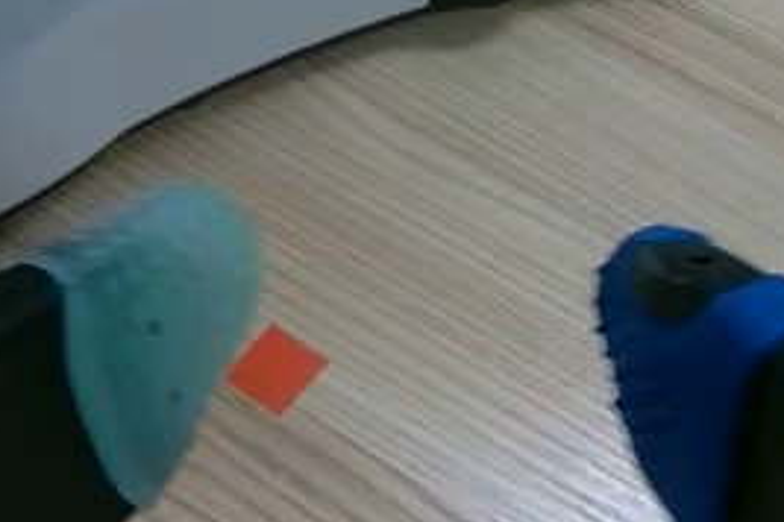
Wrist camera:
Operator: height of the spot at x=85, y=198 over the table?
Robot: 0.000 meters
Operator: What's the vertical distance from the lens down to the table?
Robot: 0.277 meters
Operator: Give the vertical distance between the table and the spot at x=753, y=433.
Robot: 0.199 meters
